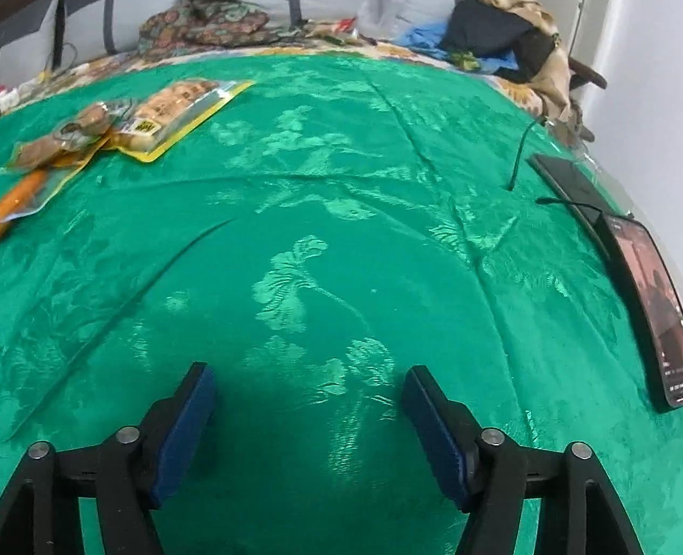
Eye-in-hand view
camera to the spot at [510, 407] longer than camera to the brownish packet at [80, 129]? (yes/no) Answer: No
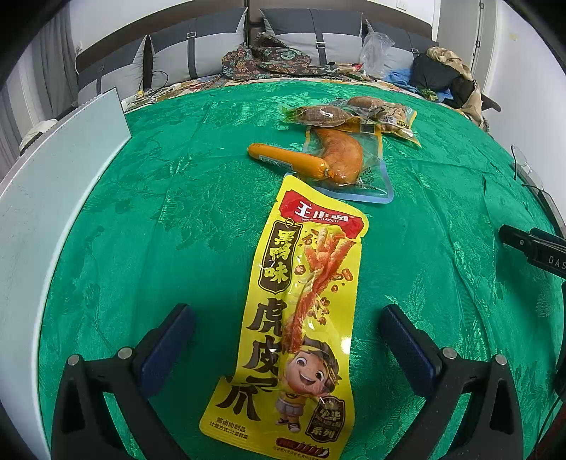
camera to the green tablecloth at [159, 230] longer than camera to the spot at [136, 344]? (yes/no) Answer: Yes
